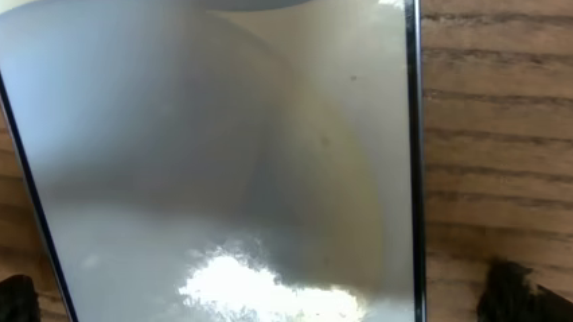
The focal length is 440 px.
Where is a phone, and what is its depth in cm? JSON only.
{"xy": [199, 24], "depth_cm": 7.3}
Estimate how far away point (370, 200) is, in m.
0.083
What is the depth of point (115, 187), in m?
0.084
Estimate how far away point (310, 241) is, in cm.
8.6
